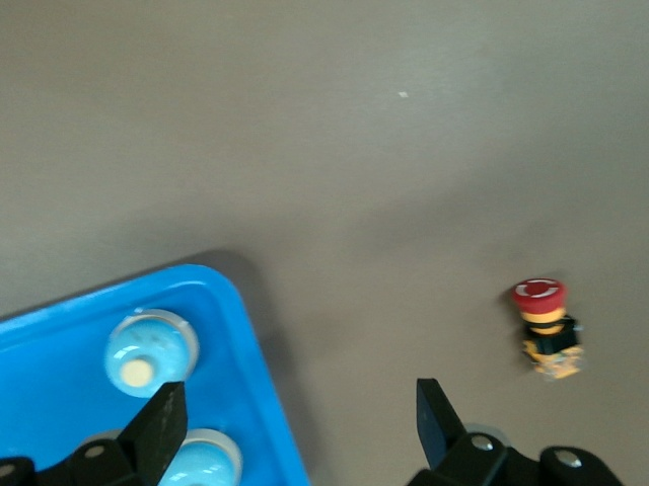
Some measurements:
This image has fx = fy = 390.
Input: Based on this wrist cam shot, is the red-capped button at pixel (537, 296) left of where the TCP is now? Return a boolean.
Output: False
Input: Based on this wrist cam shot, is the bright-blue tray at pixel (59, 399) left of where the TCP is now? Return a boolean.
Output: True
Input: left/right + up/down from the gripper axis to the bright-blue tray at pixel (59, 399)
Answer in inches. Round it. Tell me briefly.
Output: Move the gripper 8 inches left and 3 inches down.
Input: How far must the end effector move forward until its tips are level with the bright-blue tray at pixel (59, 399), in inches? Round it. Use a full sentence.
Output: To be level with the bright-blue tray at pixel (59, 399), the gripper must still advance 6 inches.
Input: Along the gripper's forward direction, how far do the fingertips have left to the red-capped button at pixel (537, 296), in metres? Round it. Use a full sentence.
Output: The remaining forward travel before the fingers are even with the red-capped button at pixel (537, 296) is 0.14 metres.
